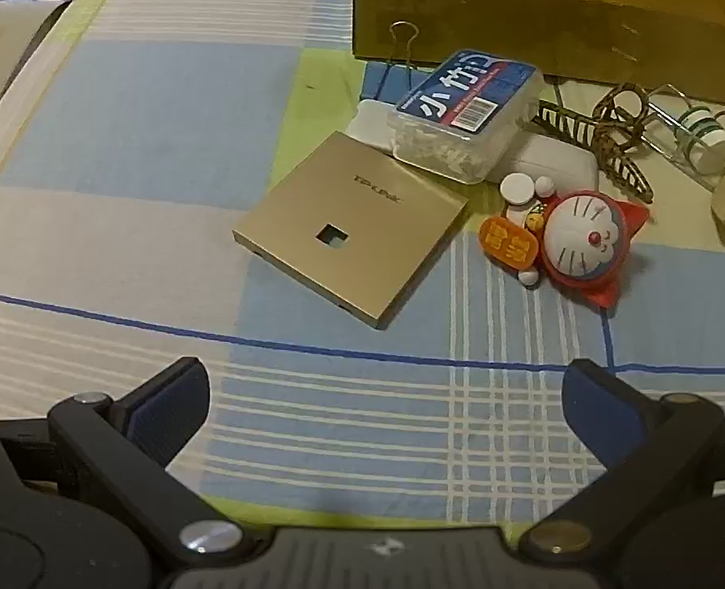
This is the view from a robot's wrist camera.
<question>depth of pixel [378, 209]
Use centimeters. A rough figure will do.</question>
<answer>30 cm.</answer>
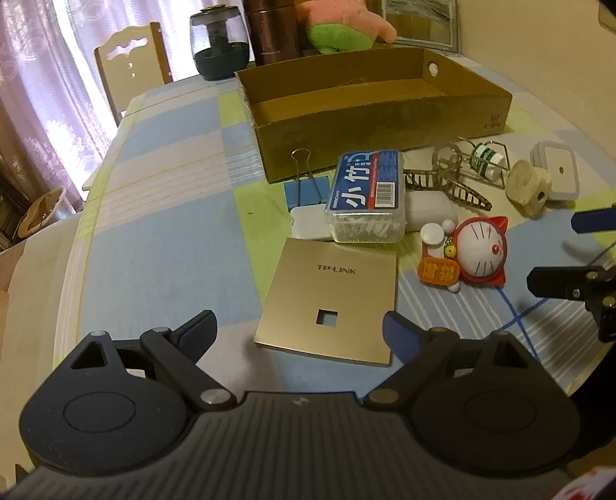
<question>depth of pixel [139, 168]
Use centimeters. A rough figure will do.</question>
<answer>34 cm.</answer>
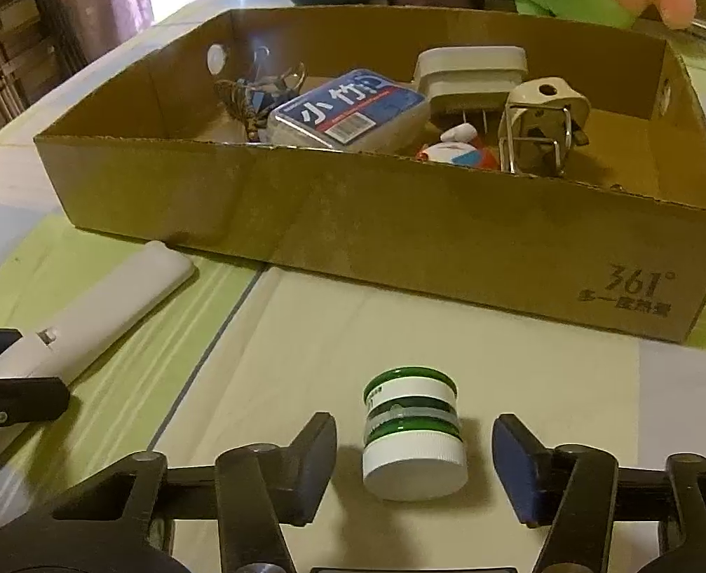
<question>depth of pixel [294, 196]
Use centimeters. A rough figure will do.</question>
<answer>21 cm.</answer>
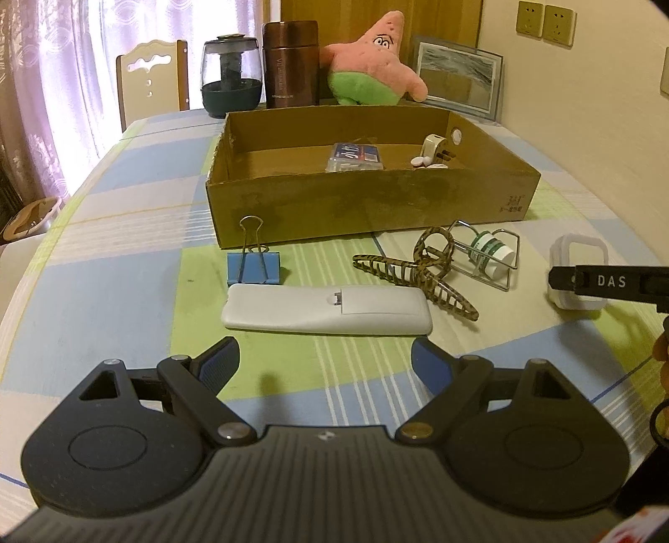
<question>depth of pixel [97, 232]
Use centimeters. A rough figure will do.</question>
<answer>28 cm.</answer>
